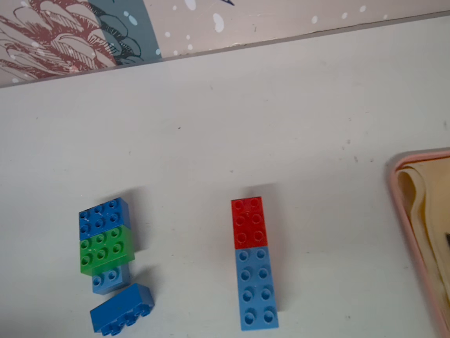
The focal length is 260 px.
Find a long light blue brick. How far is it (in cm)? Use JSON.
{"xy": [258, 289], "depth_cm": 23.0}
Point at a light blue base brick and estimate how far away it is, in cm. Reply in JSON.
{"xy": [109, 278], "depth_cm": 26.7}
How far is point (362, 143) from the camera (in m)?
0.328
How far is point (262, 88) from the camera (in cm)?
39.3
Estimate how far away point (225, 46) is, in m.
0.479
